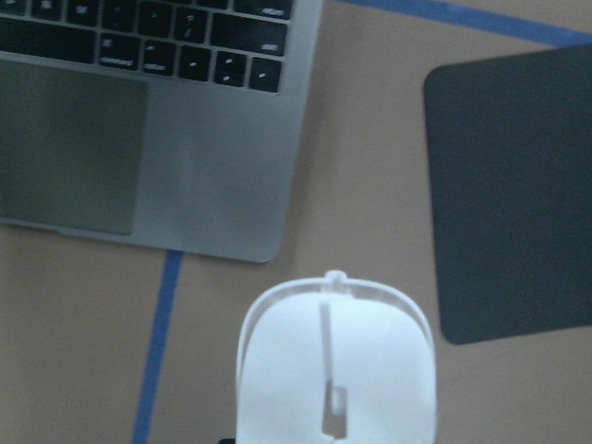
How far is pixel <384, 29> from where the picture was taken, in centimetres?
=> 23.0 cm.
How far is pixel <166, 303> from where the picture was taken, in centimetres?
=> 25.4 cm.
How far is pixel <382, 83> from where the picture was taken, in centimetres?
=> 23.6 cm.
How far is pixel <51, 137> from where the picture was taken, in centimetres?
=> 23.4 cm.
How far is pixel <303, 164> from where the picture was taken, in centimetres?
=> 24.0 cm.
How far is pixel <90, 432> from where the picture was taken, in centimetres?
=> 26.7 cm.
